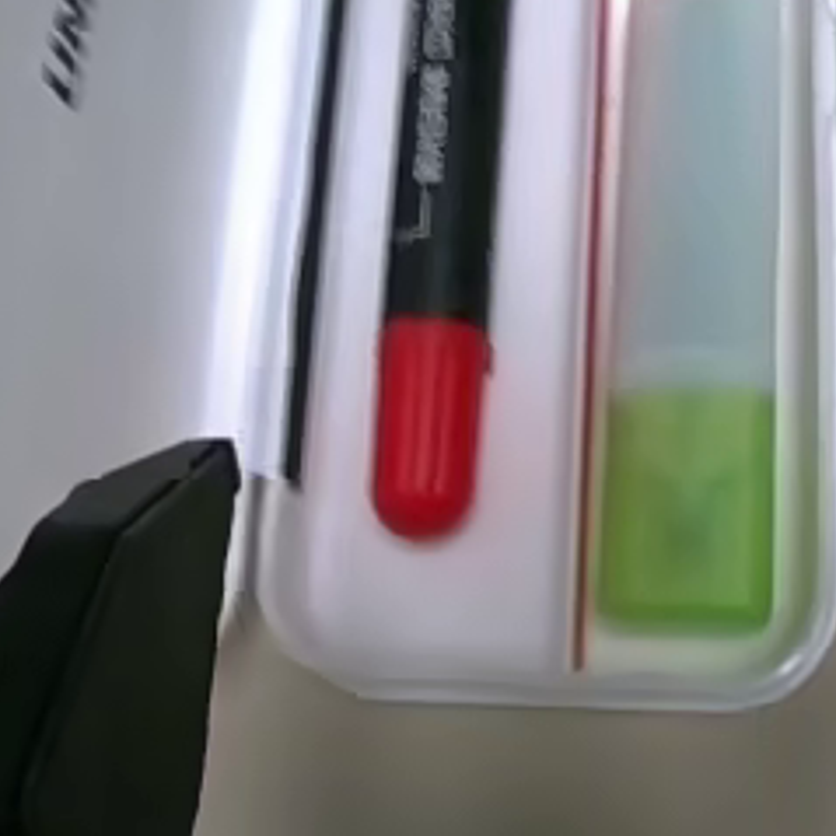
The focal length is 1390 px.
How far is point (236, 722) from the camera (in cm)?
21.4
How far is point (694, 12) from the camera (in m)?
0.23
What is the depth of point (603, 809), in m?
0.20
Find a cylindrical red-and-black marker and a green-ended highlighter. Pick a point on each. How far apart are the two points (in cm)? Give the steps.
Cylindrical red-and-black marker: pixel (435, 355), depth ≈ 21.5 cm
Green-ended highlighter: pixel (683, 554), depth ≈ 20.8 cm
Offset across the image ≈ 4.8 cm
Depth offset = 21.5 - 20.8 = 0.7 cm
Distance = √(offset across the image² + depth offset²) = √(4.8² + 0.7²) = 4.9 cm
